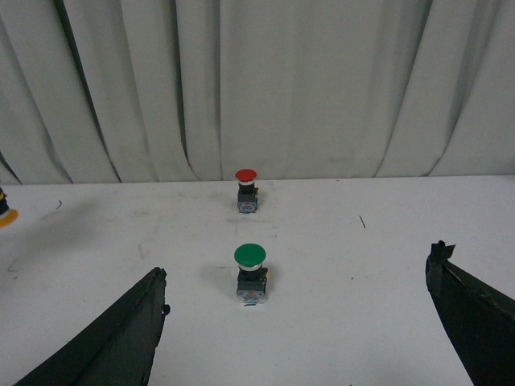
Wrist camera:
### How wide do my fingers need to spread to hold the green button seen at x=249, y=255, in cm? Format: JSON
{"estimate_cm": 3.6}

